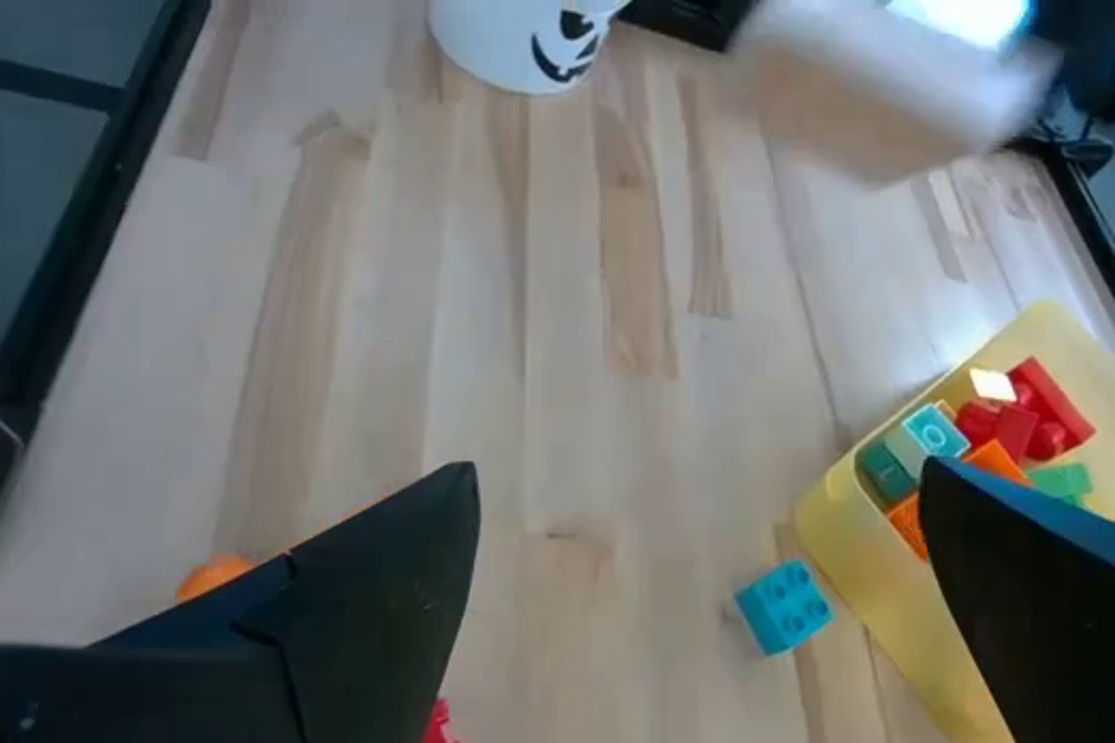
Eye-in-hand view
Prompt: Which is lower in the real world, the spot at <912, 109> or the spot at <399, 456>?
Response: spot at <399, 456>

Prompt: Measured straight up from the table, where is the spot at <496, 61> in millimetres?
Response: 19

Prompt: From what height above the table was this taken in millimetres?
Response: 302

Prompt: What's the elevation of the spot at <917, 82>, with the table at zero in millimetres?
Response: 234

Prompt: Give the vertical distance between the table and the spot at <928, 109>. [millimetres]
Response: 231

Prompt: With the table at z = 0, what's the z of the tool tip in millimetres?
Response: 211

